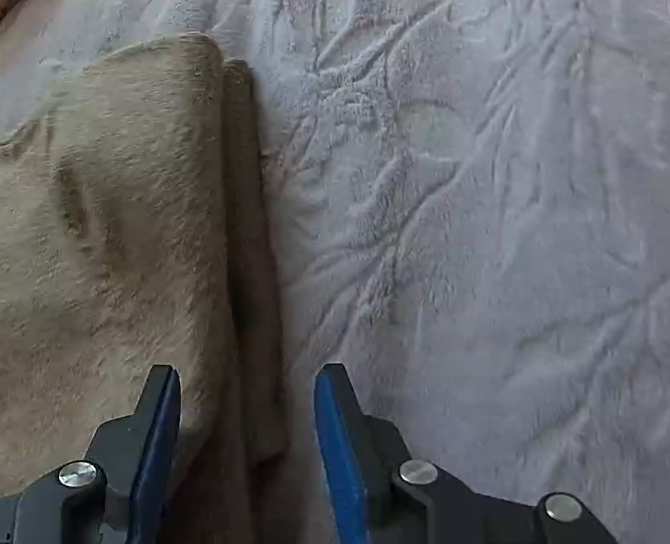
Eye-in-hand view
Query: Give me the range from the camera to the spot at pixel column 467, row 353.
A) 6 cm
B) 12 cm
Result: B
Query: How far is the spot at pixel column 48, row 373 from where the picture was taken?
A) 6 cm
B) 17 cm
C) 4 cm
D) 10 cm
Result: B
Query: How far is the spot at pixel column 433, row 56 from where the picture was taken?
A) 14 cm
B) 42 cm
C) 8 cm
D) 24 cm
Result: A
